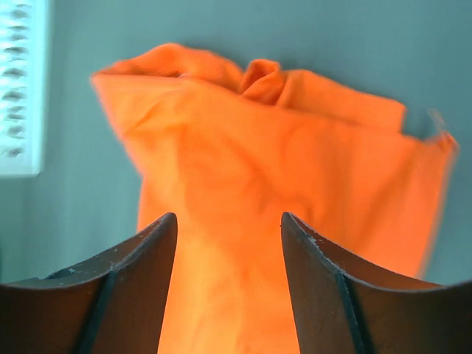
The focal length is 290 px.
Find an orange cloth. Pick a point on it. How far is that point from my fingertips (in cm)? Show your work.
Where the fingertips would meet: at (228, 218), depth ~ 14.9 cm
Orange cloth: at (231, 147), depth ~ 20.6 cm
Forward = object depth - fingertip depth = 20.6 - 14.9 = 5.7 cm
Right of the fingertips ~ 0.1 cm
Down from the fingertips ~ -4.3 cm
Distance = sqrt(forward**2 + right**2 + down**2) = sqrt(5.7**2 + 0.1**2 + (-4.3)**2) = 7.1 cm
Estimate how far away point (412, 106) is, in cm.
18.5
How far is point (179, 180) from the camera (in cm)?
22.3
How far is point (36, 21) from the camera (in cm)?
32.1
